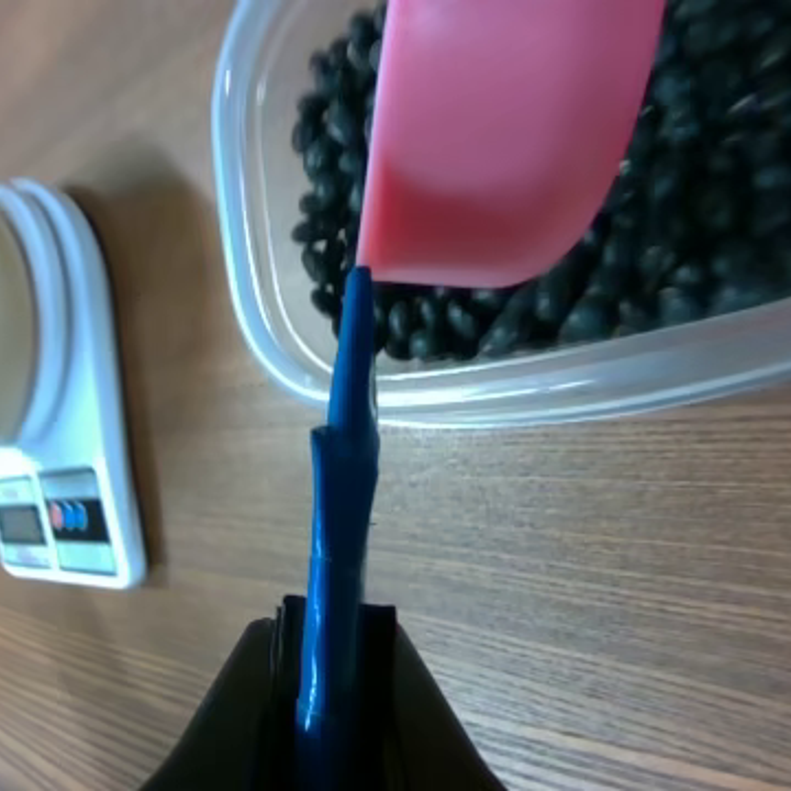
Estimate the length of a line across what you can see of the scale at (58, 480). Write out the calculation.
Physical span ~ 21.3 cm
Edges: (17, 181), (70, 582)
Span in pixels = sqrt((70 - 17)**2 + (582 - 181)**2) = 404 px
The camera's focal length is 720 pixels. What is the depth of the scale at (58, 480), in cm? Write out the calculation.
Distance = focal length * physical span / span in pixels = 720 * 21.3 / 404 = 38.0 cm
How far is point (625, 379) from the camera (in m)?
0.12
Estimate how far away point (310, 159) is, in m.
0.19
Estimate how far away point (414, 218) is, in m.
0.11
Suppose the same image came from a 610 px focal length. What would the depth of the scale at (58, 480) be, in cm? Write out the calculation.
Distance = focal length * physical span / span in pixels = 610 * 21.3 / 404 = 32.2 cm
